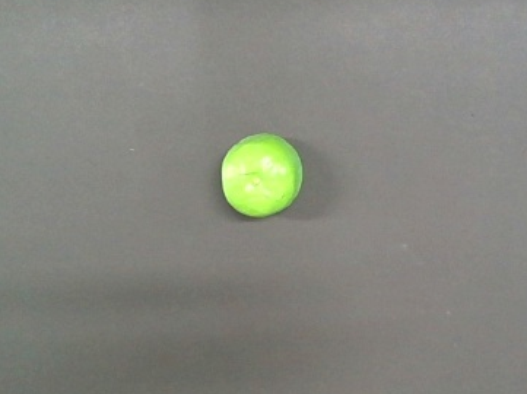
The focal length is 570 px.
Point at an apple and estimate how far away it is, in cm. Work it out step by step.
Location: (260, 174)
Opposite edges: (262, 133), (262, 218)
Apparent size = 218 - 133 = 85 px
Physical size ≈ 7.7 cm
Distance from the camera = focal length * physical size / apparent size = 570 * 7.7 / 85 = 51.6 cm
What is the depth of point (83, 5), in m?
0.537
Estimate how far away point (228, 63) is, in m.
0.546
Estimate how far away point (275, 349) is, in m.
0.608
